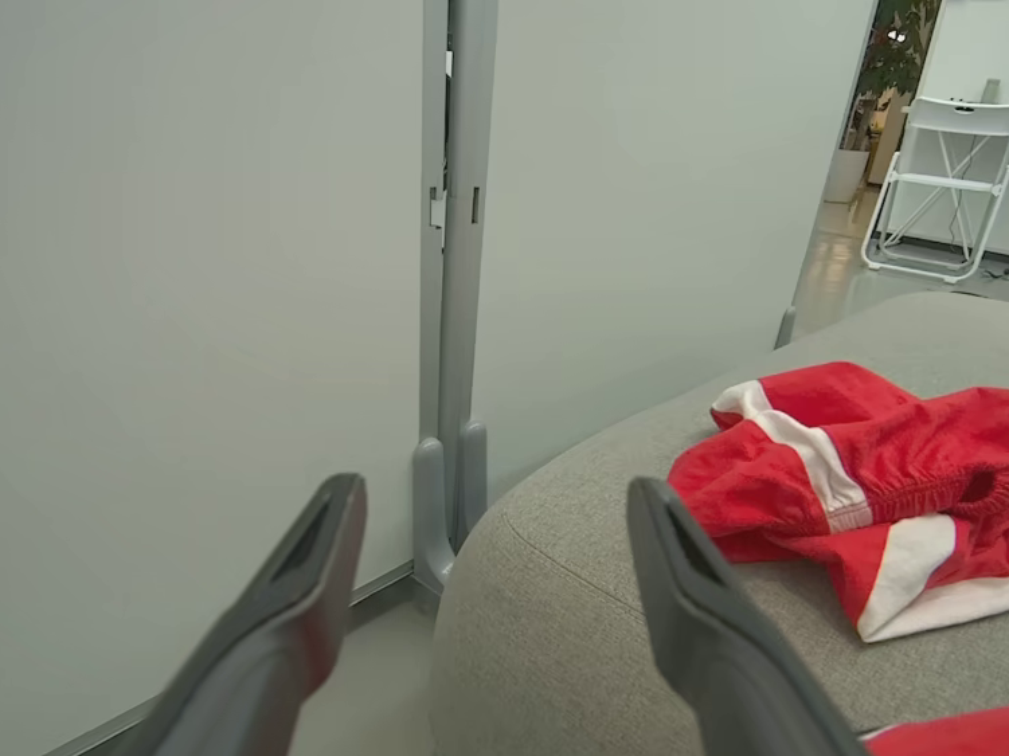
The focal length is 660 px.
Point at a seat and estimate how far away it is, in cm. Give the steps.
Position in the image: (986, 122)
Edges: (888, 168), (1000, 206)
Size in the image = √((1000 - 888)² + (206 - 168)²) = 118 px
True size ≈ 50.2 cm
Depth = focal length · true size / size in the image = 660 · 50.2 / 118 = 280.8 cm
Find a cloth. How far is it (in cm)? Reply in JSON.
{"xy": [879, 481], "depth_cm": 32.2}
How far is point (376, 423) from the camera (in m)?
0.659
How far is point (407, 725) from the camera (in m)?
0.662
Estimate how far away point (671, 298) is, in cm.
99.0
